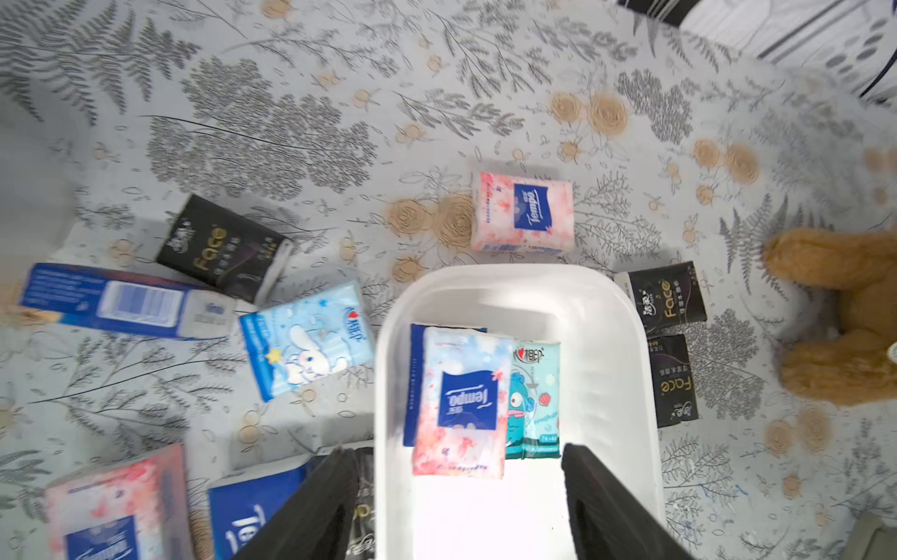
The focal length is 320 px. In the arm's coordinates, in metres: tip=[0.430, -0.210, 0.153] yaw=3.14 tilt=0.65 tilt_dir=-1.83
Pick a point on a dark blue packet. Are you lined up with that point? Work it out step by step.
Dark blue packet: pixel (414, 383)
Going straight down, the gripper lands at: (426, 405)
Gap right in the picture ≈ -0.006 m
Gap up in the picture ≈ 0.009 m
Picture right, in the arm's axes = (cos(yaw), sin(yaw)) = (cos(3.14), sin(3.14)) = (-1.000, 0.002)
Picture up, in the arm's axes = (-sin(yaw), cos(yaw)) = (-0.002, -1.000)
Move = gap right × picture right + gap up × picture up = -0.006 × (-1.000, 0.002) + 0.009 × (-0.002, -1.000) = (0.006, -0.009) m
Target = tip + move = (0.430, -0.210) + (0.006, -0.009) = (0.436, -0.219) m
Length of the move = √(0.006² + (-0.009)²) = 0.011 m
Lined up (within 0.02 m)? 0.011 < 0.02, so yes
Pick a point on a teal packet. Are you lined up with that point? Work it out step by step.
Teal packet: pixel (534, 397)
Going straight down, the gripper lands at: (426, 405)
Gap right in the picture ≈ 0.075 m
Gap up in the picture ≈ -0.004 m
Picture right, in the arm's axes = (cos(yaw), sin(yaw)) = (cos(3.14), sin(3.14)) = (-1.000, 0.002)
Picture up, in the arm's axes = (-sin(yaw), cos(yaw)) = (-0.002, -1.000)
Move = gap right × picture right + gap up × picture up = 0.075 × (-1.000, 0.002) + (-0.004) × (-0.002, -1.000) = (-0.075, 0.004) m
Target = tip + move = (0.430, -0.210) + (-0.075, 0.004) = (0.355, -0.206) m
Length of the move = √((-0.075)² + 0.004²) = 0.075 m
Lined up (within 0.02 m)? 0.075 ≥ 0.02, so no
